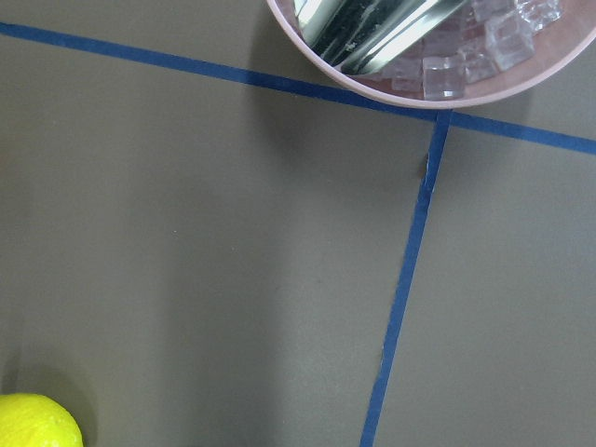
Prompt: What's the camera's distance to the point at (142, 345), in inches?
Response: 13.5 in.

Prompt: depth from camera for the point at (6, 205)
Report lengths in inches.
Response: 13.3 in.

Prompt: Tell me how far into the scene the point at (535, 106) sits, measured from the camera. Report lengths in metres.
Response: 0.315 m.

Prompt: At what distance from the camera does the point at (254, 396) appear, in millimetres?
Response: 342 mm.

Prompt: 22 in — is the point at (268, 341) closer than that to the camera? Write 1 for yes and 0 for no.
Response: 1

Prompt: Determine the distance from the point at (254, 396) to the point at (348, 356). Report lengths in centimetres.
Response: 8.1 cm.

